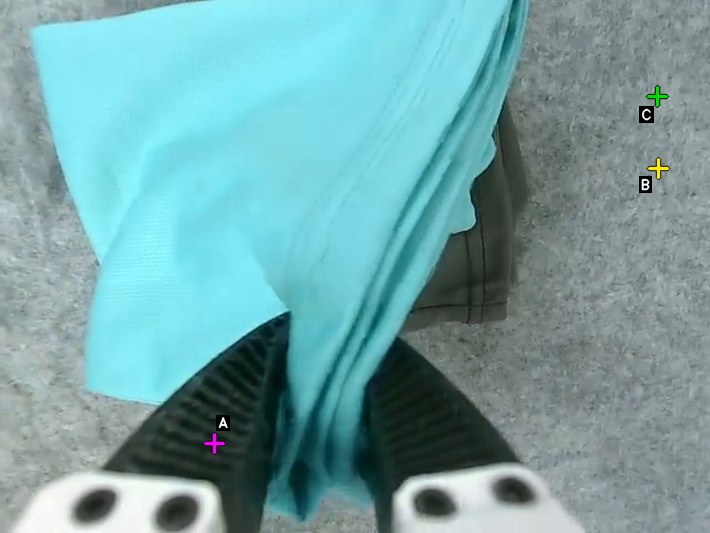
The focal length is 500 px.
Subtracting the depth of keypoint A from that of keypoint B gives fifteen centimetres.
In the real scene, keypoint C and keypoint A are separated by twenty-four centimetres, point to point.
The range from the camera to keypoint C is twenty-three centimetres.
